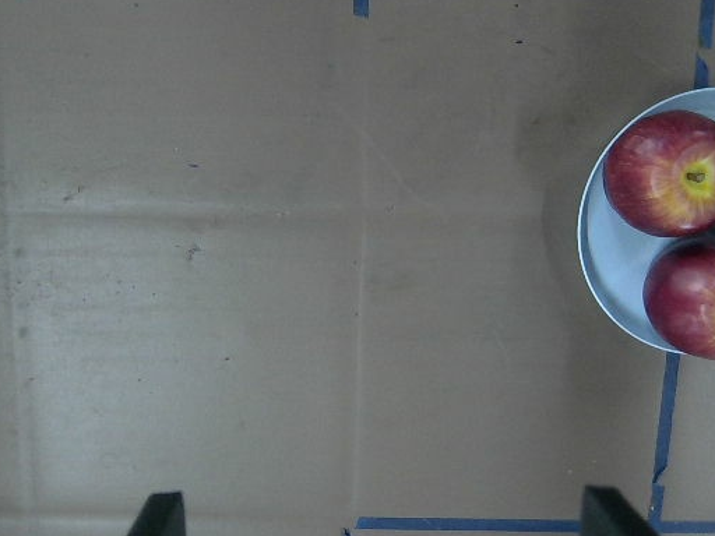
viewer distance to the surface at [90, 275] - 458 mm
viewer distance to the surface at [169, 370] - 471 mm
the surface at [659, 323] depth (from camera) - 441 mm
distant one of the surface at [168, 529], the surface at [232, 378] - the surface at [232, 378]
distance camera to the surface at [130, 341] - 466 mm
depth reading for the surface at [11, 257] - 453 mm
